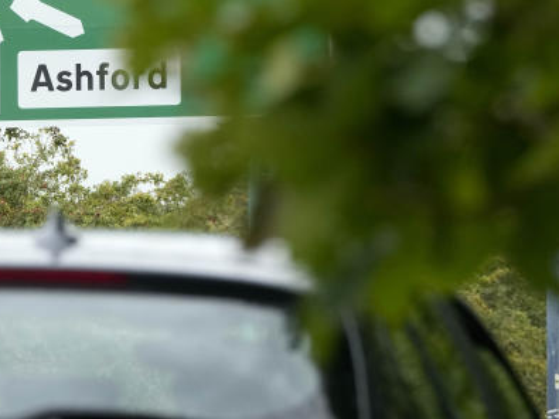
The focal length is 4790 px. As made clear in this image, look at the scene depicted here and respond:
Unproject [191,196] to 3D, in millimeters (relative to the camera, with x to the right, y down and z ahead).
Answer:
(-80, -12, 4379)

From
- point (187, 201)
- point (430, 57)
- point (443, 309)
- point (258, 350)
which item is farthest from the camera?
point (443, 309)

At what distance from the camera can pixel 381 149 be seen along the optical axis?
149 inches

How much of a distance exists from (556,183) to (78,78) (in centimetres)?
3966

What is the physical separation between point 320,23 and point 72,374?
4450mm

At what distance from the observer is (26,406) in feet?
25.5

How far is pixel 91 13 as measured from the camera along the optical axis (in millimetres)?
43849

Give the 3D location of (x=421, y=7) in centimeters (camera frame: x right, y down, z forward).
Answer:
(11, -15, 364)

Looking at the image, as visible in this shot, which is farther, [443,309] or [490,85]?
[443,309]

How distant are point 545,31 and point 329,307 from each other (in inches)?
15.1

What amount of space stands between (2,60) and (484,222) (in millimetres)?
40057

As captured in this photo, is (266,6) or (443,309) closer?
(266,6)

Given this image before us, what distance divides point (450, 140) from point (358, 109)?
0.17m

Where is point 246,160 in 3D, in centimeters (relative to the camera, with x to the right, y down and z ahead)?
(-3, -4, 384)

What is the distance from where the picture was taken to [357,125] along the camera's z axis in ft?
12.3

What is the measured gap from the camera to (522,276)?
4252 mm

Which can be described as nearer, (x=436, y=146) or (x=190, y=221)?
(x=436, y=146)

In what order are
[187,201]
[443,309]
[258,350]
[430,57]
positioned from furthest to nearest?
[443,309]
[258,350]
[187,201]
[430,57]

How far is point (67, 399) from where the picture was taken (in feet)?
25.6

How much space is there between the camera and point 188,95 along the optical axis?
4.19 metres

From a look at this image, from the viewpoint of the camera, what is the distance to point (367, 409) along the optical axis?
7.93 m

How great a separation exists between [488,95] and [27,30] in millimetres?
40243

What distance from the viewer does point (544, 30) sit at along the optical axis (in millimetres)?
3722
